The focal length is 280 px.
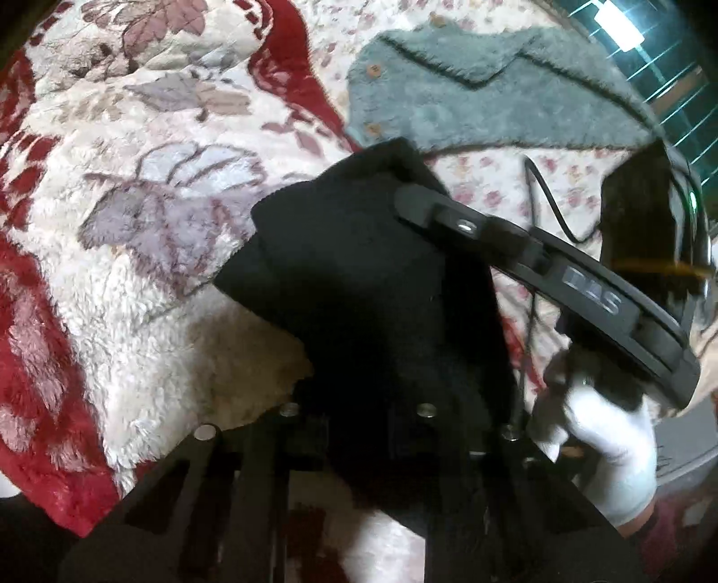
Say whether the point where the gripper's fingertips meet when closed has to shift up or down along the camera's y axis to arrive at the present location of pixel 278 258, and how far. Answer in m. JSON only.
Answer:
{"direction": "up", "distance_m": 0.050}

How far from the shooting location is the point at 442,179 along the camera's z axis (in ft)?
1.243

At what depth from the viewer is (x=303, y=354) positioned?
0.127 m

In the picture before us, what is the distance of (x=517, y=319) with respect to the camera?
415 millimetres

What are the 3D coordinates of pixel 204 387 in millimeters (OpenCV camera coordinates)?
(-61, 38, 95)

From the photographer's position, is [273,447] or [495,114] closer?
[273,447]

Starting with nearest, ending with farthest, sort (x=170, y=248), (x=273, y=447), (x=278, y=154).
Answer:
(x=273, y=447) → (x=170, y=248) → (x=278, y=154)

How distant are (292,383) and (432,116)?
390mm

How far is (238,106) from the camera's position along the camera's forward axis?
0.657 feet

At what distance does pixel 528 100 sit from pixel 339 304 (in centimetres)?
48.7

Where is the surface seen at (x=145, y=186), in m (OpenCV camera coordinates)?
(-0.111, -0.056, 0.107)

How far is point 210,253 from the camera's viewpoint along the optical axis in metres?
0.104

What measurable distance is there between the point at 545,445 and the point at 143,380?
204mm

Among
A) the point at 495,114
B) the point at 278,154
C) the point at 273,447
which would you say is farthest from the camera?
the point at 495,114

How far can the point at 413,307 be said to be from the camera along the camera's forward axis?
0.410 feet

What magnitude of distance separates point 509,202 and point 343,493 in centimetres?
43.3

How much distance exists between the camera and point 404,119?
1.126 feet

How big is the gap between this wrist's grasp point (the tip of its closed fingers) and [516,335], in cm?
40.8

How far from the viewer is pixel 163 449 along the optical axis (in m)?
0.073

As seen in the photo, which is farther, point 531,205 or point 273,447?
point 531,205

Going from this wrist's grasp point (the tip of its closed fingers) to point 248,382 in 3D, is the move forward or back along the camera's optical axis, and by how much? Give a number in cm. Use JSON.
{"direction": "back", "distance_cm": 2.4}

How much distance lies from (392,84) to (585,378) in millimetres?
440

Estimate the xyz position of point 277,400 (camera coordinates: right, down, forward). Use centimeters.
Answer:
(-3.4, 4.7, 11.0)

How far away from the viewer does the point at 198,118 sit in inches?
6.09

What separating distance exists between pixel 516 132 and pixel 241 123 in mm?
399

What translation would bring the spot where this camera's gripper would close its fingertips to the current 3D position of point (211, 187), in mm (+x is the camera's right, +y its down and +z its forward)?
(-80, -94, 1)

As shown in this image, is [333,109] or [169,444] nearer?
[169,444]
